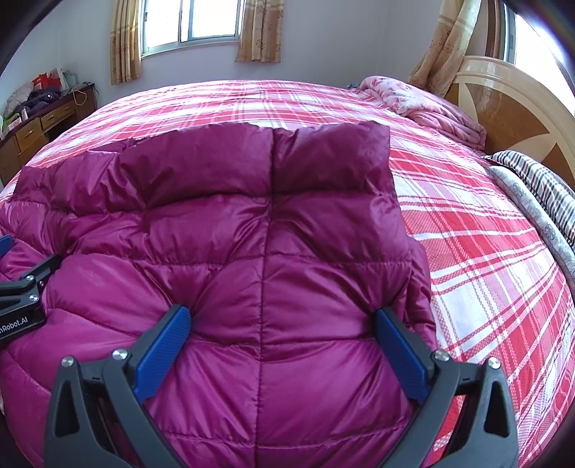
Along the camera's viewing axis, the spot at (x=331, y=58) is 1.389 meters out.
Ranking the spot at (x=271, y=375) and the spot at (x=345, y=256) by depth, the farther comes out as the spot at (x=345, y=256).
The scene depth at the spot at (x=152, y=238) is 0.114 meters.
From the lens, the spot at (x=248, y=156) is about 0.131 meters away.
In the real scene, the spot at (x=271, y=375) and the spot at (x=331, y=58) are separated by 2.195 meters, point to point.
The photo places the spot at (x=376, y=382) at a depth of 0.085 meters.
